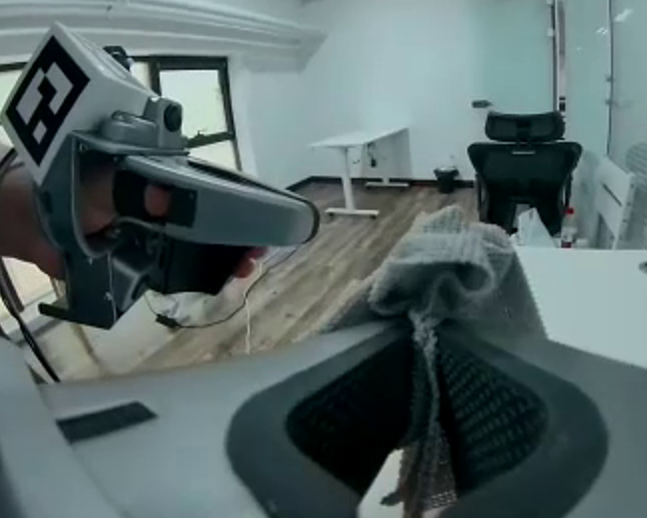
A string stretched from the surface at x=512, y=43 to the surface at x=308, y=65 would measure two hundred forty-two centimetres.
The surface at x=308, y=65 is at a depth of three hundred twenty-eight centimetres.
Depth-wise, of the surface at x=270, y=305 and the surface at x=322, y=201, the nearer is the surface at x=270, y=305.
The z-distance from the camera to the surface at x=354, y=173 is three hundred fifty-eight centimetres.
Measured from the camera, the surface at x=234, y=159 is three hundred thirty-five centimetres away.
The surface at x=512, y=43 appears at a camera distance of one hundred ninety-three centimetres.
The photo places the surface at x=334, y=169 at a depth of three hundred seventy-four centimetres.
